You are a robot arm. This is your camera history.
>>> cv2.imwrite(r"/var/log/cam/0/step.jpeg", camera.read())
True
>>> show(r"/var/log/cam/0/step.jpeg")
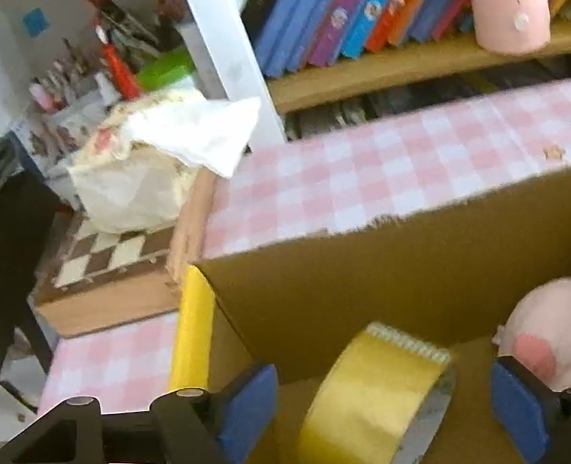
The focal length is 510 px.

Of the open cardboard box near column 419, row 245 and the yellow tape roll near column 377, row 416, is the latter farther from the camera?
no

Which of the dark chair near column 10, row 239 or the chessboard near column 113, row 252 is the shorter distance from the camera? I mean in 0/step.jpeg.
chessboard

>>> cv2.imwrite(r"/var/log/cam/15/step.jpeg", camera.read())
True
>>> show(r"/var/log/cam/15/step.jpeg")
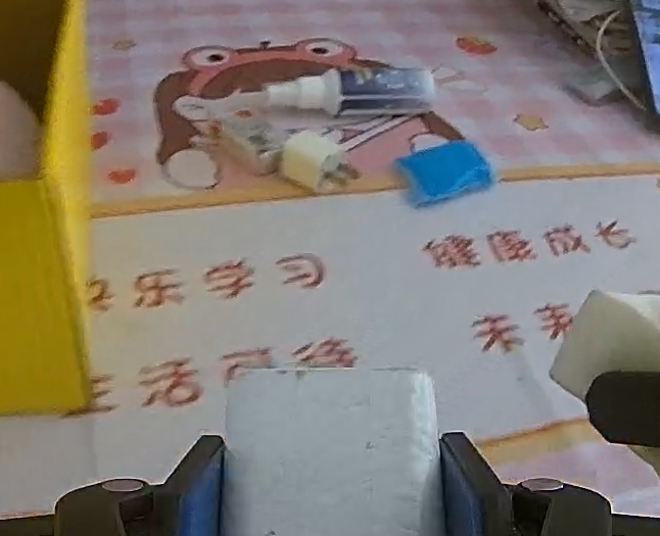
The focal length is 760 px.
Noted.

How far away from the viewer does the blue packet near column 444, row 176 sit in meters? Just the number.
0.463

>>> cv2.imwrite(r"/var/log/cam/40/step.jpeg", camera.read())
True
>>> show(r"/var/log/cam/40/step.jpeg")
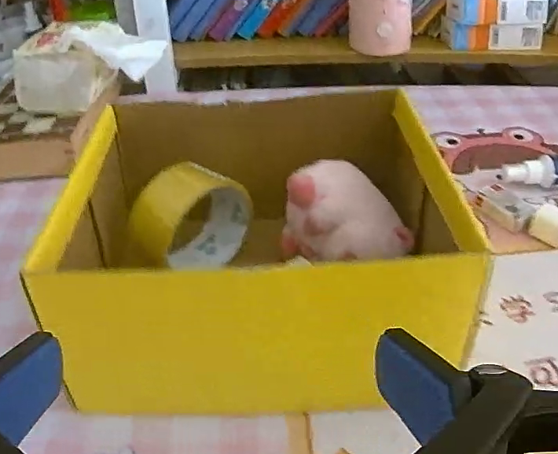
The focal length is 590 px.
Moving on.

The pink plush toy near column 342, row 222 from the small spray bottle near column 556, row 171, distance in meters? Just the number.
0.259

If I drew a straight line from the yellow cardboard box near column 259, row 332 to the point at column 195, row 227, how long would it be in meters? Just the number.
0.202

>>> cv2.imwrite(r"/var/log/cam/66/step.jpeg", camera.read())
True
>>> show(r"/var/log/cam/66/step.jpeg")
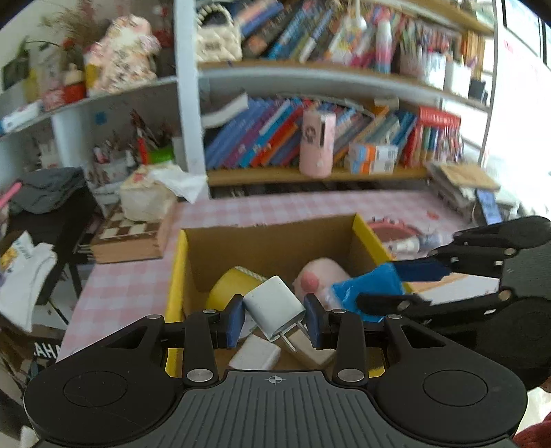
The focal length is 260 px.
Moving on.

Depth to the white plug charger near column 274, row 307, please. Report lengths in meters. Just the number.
0.139

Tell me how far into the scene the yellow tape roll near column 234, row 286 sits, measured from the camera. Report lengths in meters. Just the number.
0.284

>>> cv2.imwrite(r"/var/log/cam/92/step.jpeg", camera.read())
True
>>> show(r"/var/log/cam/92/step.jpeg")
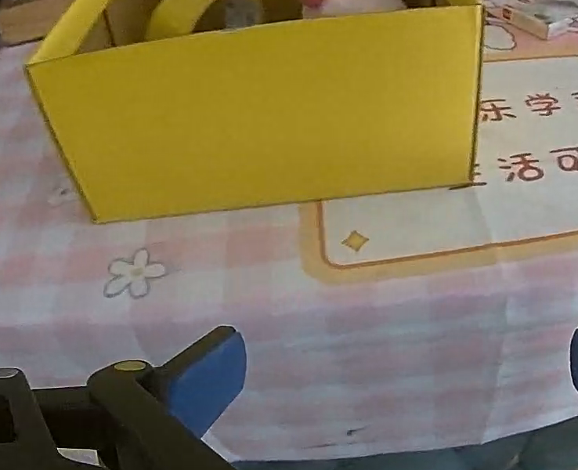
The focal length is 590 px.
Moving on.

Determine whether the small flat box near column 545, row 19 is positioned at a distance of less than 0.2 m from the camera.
no

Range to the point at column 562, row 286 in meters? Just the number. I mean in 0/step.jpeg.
0.213

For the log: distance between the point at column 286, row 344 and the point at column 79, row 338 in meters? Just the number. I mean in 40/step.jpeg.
0.112

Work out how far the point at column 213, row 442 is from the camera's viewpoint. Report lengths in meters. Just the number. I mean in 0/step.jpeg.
0.082

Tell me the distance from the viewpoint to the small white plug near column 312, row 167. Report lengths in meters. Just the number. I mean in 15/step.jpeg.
0.442

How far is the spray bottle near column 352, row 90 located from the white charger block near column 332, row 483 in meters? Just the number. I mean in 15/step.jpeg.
0.410

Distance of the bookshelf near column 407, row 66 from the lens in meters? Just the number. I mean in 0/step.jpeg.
0.534

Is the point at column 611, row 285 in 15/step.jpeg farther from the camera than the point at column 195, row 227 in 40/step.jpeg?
no

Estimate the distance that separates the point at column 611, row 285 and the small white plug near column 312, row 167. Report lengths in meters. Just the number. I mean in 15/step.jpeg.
0.186

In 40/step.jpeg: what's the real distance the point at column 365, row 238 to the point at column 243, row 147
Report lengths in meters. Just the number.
0.133

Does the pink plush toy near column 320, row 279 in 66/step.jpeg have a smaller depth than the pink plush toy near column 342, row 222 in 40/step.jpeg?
yes

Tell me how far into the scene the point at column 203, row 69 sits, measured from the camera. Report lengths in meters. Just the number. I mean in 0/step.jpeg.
0.575

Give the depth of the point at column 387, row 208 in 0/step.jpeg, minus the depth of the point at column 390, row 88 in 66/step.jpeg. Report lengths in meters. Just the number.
-0.325

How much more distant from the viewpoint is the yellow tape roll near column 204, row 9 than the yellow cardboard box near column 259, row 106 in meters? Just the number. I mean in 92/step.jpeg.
0.124

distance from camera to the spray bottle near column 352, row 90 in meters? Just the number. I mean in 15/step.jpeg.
0.510

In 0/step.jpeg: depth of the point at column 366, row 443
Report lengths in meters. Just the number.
0.197

